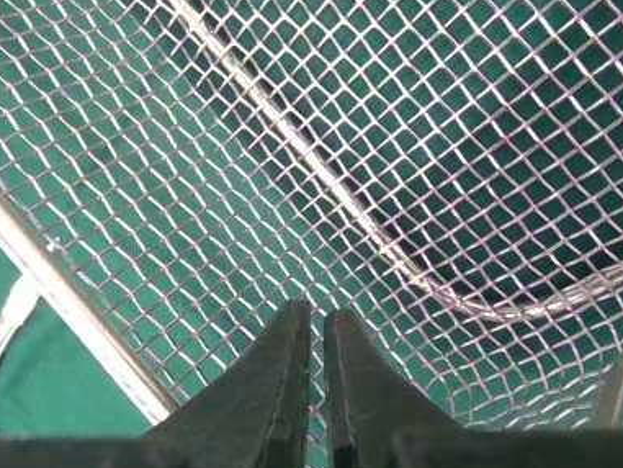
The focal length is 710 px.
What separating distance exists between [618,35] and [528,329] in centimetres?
7.1

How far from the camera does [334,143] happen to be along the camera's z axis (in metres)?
0.183

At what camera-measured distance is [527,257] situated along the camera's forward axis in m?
0.170

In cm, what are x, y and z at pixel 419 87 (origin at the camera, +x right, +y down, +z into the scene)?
(2.6, -3.4, 16.6)

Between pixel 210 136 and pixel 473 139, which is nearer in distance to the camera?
pixel 473 139

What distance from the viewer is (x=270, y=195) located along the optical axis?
0.192m

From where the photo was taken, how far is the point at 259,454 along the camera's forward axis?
0.242 ft

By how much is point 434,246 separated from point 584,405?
5.2 centimetres

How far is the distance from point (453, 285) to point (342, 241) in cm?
3.1

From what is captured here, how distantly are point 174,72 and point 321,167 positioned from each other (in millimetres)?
49

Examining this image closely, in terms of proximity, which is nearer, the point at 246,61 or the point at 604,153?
the point at 604,153

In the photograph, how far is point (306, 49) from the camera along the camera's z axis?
17.7 centimetres

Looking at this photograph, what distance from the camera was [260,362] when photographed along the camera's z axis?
4.23 inches

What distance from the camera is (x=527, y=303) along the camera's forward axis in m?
0.172

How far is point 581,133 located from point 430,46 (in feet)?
0.126

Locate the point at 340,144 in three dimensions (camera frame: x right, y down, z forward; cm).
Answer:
(0.8, -2.3, 18.3)

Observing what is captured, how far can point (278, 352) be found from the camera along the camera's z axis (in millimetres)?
112

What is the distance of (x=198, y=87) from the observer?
7.59 inches

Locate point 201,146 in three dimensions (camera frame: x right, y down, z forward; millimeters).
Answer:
(-29, -24, 191)

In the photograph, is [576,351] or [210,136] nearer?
[576,351]
